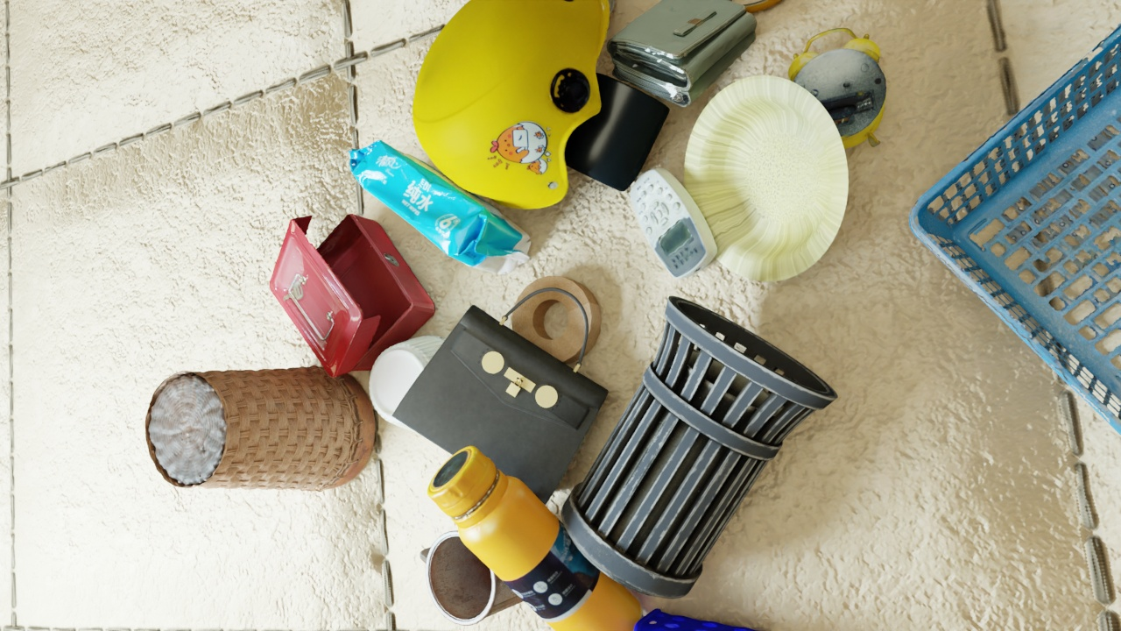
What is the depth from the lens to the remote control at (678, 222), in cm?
80.3
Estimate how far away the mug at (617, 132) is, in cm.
82.8
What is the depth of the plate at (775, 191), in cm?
74.3
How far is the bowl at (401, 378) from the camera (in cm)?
90.8
